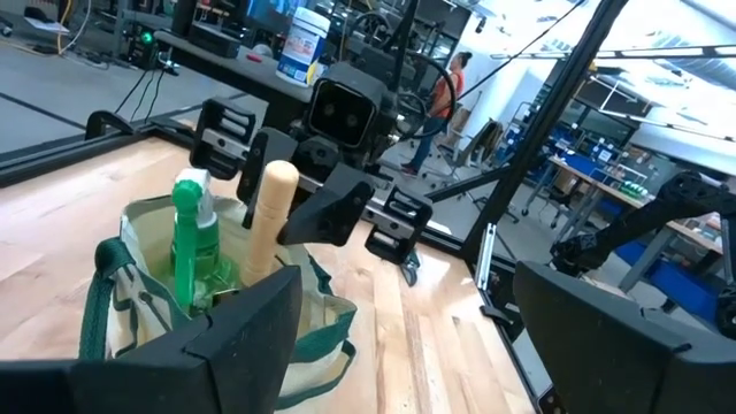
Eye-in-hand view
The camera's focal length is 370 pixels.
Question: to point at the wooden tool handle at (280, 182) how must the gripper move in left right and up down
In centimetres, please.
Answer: left: 5.5, up: 0.6

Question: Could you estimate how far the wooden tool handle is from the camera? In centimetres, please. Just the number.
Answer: 18.4

